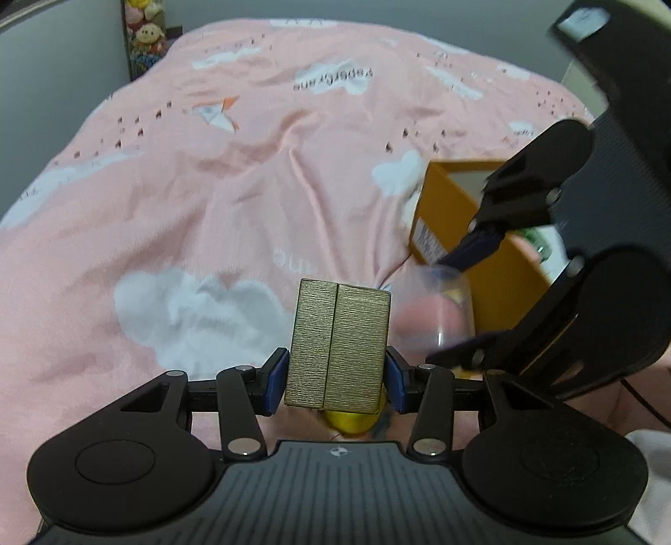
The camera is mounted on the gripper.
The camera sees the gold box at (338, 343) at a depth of 13 cm.
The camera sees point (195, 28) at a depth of 142 cm.
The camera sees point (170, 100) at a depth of 46 cm.
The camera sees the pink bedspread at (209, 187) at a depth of 30 cm.
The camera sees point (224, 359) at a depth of 21 cm.
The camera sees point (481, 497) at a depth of 4 cm.
